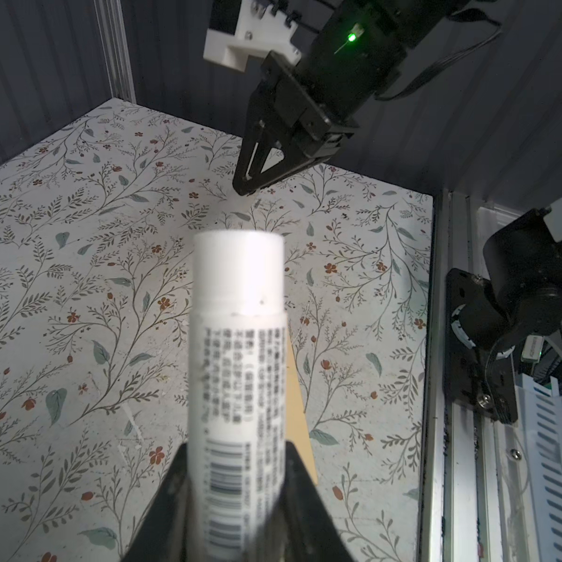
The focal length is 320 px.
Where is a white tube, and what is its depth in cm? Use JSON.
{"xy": [239, 341], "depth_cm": 6.4}
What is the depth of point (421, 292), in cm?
43.8
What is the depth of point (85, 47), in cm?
64.5
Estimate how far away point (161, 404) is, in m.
0.32
